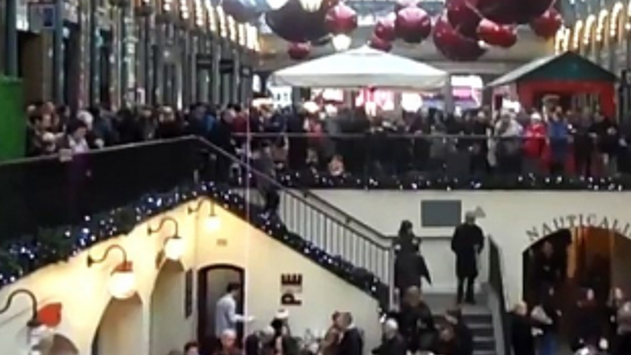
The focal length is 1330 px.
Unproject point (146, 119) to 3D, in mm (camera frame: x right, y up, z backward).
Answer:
(-2716, 945, -21717)

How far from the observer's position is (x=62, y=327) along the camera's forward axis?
44.6 feet

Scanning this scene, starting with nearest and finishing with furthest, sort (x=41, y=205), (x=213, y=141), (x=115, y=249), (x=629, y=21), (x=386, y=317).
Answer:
(x=41, y=205), (x=115, y=249), (x=386, y=317), (x=213, y=141), (x=629, y=21)

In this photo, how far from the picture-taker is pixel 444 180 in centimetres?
2472

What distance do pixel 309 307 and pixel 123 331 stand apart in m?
3.92

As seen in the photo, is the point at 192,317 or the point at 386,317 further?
the point at 192,317

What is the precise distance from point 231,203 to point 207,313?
159 inches

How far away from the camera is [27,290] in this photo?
1128cm

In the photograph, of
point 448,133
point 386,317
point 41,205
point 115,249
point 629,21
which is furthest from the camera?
point 629,21

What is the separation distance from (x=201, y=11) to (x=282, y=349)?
3106cm

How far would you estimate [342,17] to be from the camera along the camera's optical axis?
23217 mm

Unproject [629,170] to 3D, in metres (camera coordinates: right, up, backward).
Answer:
(5.88, 0.12, -24.50)

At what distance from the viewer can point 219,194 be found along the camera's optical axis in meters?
22.1

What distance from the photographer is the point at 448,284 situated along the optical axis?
25469mm

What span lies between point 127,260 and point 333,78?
829cm

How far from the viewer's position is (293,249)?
2160cm

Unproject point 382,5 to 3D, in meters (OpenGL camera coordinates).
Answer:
(2.97, 7.64, -58.58)

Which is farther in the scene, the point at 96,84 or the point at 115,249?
the point at 96,84

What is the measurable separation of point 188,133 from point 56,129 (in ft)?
19.1

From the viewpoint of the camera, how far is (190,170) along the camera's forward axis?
2094 cm

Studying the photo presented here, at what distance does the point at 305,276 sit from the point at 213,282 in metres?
4.54

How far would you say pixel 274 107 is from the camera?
3234cm

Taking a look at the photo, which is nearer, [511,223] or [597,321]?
[597,321]
